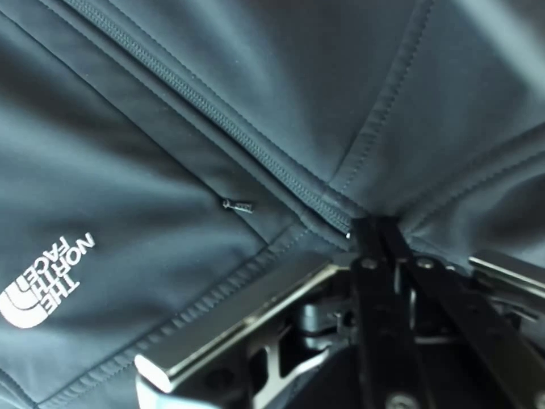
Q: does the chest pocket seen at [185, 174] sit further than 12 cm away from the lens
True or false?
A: true
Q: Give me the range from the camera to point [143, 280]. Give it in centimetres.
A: Depth: 20.8 cm.
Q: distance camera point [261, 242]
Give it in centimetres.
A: About 19.3 cm from the camera.
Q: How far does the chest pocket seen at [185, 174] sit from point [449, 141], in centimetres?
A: approx 11.7 cm
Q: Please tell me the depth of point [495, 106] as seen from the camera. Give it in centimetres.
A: Around 15.6 cm.
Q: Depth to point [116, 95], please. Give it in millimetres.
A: It's roughly 199 mm from the lens.
